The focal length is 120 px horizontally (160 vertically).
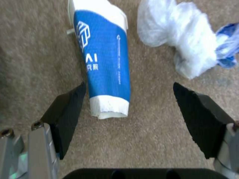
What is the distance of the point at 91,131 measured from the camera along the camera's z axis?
0.656 ft

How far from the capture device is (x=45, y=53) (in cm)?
22.2

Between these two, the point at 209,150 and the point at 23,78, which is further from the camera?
the point at 23,78

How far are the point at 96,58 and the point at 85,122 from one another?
0.095 metres

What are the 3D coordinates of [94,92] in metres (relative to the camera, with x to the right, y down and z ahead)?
(-0.030, 0.003, 0.143)

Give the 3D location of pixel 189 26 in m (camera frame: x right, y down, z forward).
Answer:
(0.098, -0.066, 0.169)

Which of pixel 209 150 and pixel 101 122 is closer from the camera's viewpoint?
pixel 209 150

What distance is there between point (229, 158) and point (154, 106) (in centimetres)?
13.8

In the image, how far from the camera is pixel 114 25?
0.162 meters

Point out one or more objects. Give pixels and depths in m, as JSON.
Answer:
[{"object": "paper cup", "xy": [104, 57], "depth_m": 0.149}]

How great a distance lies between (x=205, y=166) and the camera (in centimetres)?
19.6

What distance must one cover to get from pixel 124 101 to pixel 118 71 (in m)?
0.029

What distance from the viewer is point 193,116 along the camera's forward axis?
3.95 inches

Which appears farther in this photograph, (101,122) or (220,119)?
(101,122)

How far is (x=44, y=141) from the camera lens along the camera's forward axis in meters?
0.066

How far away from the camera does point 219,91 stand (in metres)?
0.211

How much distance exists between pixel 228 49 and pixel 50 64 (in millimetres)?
291

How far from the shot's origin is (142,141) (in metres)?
0.199
